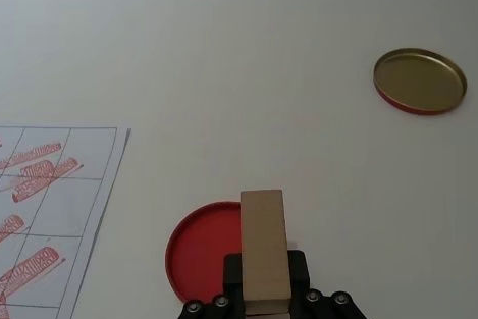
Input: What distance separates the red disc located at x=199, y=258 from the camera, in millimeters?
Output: 219 millimeters
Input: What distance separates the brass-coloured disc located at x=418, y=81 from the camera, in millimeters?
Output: 301 millimeters
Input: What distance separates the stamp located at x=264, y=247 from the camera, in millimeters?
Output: 164 millimeters
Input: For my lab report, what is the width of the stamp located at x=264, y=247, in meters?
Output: 0.019 meters
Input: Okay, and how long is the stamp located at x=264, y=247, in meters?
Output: 0.050 meters
